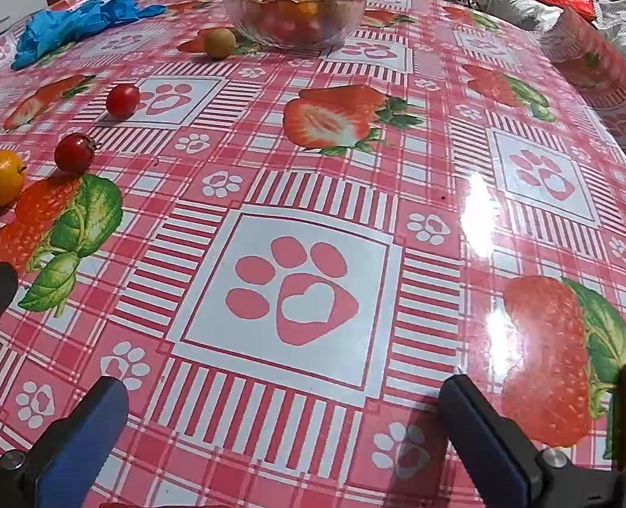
Can you tell how far point [413, 228] is from the camera?
That's 156 millimeters.

Work out whether point [215, 452] or point [441, 207] is the more distant one.
Point [441, 207], by depth.

How far does the camera sit from point [375, 265]?
Estimated at 142 millimeters.

